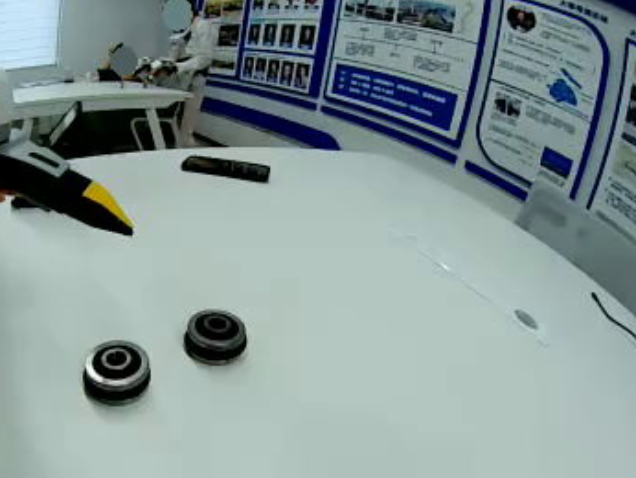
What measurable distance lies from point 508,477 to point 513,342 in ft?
0.67

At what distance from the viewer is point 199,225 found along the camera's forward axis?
454 millimetres

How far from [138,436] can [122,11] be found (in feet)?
14.94

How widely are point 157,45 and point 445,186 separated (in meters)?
3.91

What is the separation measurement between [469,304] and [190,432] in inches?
14.76

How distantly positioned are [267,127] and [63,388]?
3.26 metres

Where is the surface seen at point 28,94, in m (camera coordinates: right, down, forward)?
(-1.508, -0.920, 1.644)

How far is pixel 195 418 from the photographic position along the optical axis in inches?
8.12

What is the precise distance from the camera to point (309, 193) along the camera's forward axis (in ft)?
2.20

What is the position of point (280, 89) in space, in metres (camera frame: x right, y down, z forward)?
(-0.249, -1.258, 3.094)

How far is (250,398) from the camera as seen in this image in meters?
0.23

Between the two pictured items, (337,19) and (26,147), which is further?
(337,19)

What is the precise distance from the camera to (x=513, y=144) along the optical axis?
1.98 m

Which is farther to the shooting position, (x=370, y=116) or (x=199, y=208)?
(x=370, y=116)

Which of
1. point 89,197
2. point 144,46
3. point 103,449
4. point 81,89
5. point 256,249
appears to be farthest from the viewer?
point 144,46

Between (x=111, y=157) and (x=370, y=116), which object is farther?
(x=370, y=116)

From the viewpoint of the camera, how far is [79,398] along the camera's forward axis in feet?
0.62

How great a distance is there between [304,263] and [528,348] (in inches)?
11.30

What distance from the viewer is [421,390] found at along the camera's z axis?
0.29 meters

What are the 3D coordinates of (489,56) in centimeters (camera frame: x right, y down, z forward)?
(104.5, -108.6, 193.8)

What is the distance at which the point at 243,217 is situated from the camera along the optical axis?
0.51 m

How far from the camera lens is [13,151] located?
0.21 metres

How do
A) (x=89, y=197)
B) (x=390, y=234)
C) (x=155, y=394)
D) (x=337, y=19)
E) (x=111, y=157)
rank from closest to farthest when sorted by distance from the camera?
(x=155, y=394)
(x=89, y=197)
(x=390, y=234)
(x=111, y=157)
(x=337, y=19)
